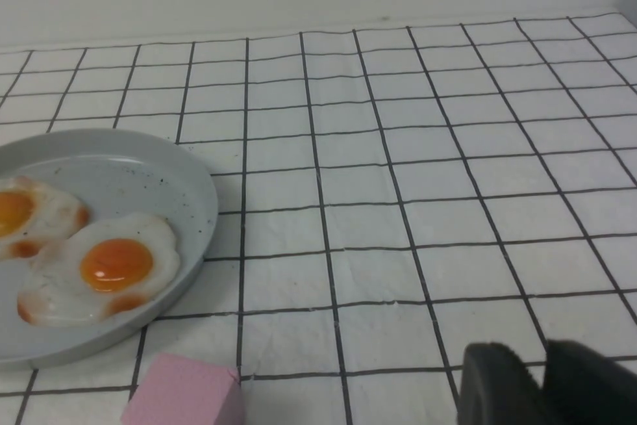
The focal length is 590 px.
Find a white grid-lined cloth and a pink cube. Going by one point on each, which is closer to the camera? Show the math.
White grid-lined cloth: at (449, 163), depth ≈ 38.2 cm
Pink cube: at (183, 416), depth ≈ 22.0 cm
Compare the depths: 22.0 < 38.2
Closer: pink cube
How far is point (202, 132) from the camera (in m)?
0.42
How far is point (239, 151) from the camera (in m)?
0.40
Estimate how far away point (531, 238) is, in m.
0.33
